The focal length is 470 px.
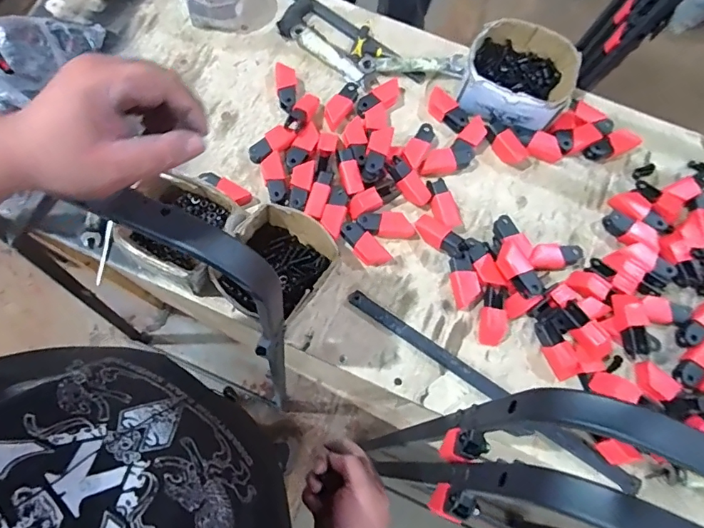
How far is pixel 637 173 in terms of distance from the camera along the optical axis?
2.798 feet

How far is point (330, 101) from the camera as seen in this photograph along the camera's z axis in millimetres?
792

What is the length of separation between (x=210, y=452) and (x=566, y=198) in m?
0.72

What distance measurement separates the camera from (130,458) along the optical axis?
0.28m

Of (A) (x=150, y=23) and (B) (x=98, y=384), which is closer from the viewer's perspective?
(B) (x=98, y=384)

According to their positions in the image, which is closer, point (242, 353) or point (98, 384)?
point (98, 384)

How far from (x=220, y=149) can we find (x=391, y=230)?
315 mm

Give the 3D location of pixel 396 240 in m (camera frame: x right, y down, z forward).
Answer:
(0.068, -0.037, 0.749)

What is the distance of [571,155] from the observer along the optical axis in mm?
848

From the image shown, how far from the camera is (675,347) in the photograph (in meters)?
0.77

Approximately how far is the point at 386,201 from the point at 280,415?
87.1 cm

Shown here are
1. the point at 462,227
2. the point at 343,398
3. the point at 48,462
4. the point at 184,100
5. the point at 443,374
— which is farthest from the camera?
the point at 343,398

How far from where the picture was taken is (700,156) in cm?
88.5

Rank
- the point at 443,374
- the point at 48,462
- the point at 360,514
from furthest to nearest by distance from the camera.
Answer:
the point at 443,374 → the point at 360,514 → the point at 48,462

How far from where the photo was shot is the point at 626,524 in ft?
1.19

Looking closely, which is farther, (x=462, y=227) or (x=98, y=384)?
(x=462, y=227)

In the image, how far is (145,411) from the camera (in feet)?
1.04

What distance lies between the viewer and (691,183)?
0.84 meters

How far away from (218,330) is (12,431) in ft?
4.01

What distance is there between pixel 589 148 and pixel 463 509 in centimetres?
62.8

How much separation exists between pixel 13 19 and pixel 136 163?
646 millimetres

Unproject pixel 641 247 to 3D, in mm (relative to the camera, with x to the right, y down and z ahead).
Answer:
(457, -26, 785)

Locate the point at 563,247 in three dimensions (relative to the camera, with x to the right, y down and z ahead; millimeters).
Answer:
(331, -25, 768)
